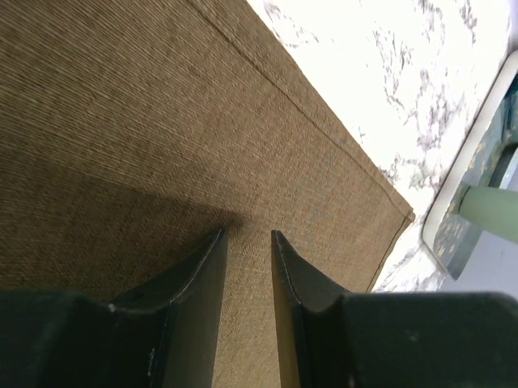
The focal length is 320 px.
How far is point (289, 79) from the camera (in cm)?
14.8
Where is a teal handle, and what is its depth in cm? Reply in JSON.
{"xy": [490, 208], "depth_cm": 46.9}
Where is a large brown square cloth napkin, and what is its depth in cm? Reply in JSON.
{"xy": [160, 121], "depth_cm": 11.2}
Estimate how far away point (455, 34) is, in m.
0.268
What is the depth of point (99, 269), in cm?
11.4
